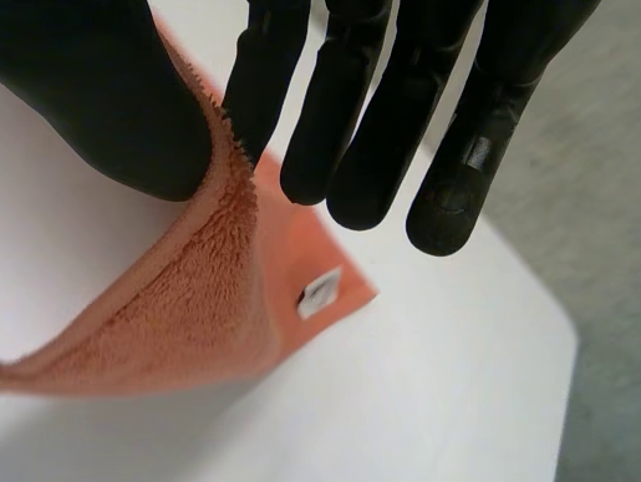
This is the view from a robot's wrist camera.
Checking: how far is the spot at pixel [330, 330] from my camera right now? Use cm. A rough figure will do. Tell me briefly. Estimated at 43 centimetres.
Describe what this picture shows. A black robot hand is pinching the edge of an orange-pink fuzzy cloth with a small white label, above a white tabletop with a grey floor beyond it.
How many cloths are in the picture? There is one cloth in the picture.
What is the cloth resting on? The cloth is lying partly on a white table, with one edge lifted by the black robot hand.
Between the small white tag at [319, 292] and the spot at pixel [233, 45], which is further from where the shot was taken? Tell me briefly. The spot at pixel [233, 45], I'd say.
